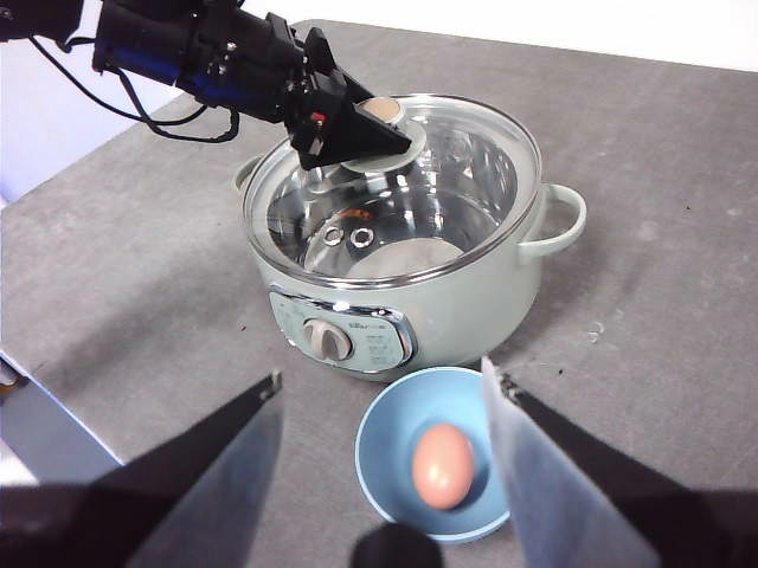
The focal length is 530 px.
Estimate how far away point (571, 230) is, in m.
0.37
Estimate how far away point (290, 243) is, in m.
0.45
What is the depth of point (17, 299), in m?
0.61
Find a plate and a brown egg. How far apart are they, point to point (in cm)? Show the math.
Plate: at (386, 431), depth ≈ 38.9 cm
Brown egg: at (444, 465), depth ≈ 36.2 cm
Offset across the image ≈ 4.2 cm
Depth offset = 38.9 - 36.2 = 2.7 cm
Total distance = sqrt(offset across the image^2 + depth offset^2) = sqrt(4.2^2 + 2.7^2) = 5.0 cm
